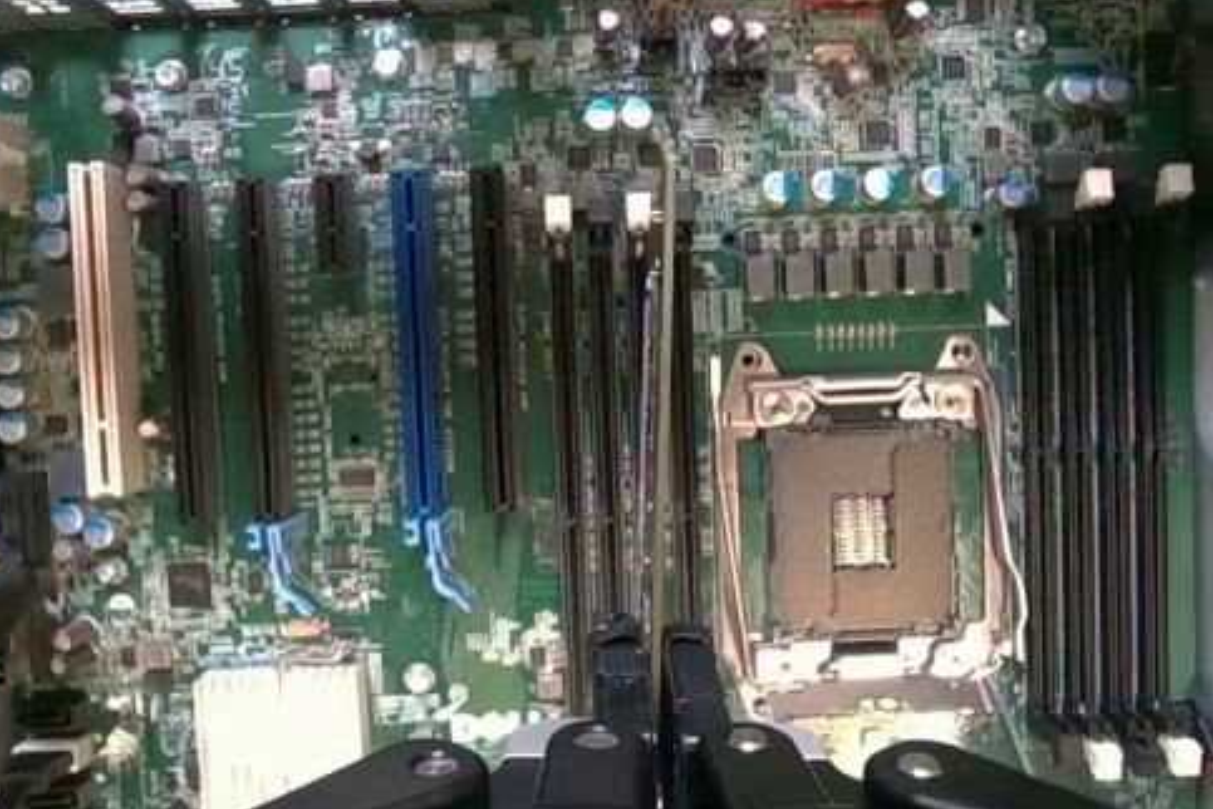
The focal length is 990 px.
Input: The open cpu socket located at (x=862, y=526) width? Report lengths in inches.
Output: 3.0
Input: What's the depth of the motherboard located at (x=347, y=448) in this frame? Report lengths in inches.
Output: 10.5
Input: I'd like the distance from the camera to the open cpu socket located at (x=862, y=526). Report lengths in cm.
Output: 26.5
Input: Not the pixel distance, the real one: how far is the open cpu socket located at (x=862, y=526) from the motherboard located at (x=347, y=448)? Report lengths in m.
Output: 0.140
